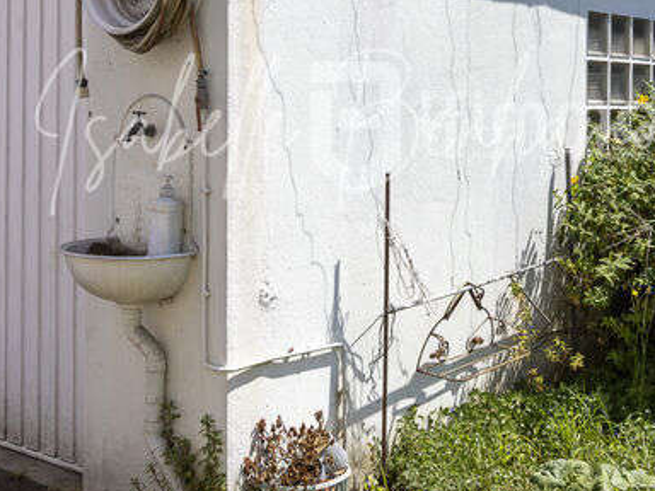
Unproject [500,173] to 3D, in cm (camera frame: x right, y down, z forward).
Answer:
(96, -40, 589)

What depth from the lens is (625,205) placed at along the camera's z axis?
6.22 metres

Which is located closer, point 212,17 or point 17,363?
point 212,17

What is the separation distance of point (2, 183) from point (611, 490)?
3.35 metres

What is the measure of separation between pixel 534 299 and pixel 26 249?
2787 millimetres

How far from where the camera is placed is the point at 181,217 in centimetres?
458

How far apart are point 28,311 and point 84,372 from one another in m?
0.56

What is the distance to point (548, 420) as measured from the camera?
5.59m

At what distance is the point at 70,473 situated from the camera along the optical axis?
5.49m

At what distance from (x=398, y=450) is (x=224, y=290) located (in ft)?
4.48

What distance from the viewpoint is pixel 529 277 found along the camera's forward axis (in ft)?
20.4

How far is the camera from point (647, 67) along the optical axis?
724 centimetres

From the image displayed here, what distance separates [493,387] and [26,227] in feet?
8.49

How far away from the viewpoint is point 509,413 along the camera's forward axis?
568cm

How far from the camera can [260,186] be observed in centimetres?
453

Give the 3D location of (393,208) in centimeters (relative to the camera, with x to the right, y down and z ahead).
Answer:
(32, -18, 520)

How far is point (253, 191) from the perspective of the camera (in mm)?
4508

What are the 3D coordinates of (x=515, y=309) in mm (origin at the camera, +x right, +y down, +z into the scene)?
(1083, 364, 6117)

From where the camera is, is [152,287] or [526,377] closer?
[152,287]

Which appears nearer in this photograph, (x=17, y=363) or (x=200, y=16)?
(x=200, y=16)

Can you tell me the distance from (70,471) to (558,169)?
10.3 feet
